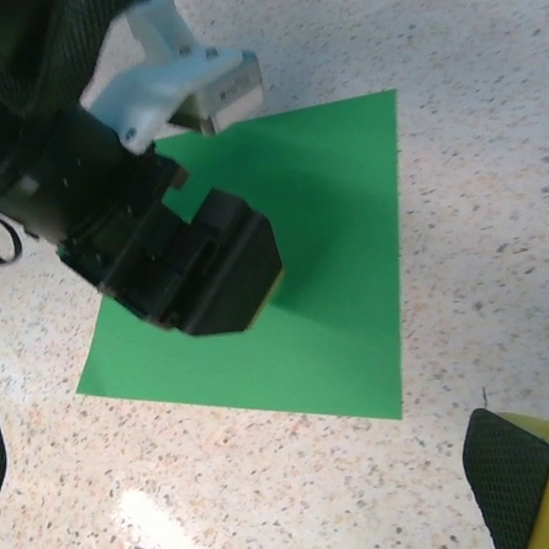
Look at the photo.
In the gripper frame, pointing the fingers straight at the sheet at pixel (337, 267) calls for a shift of 6 centimetres right and 5 centimetres down.
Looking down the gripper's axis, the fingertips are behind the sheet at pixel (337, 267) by 17 centimetres.
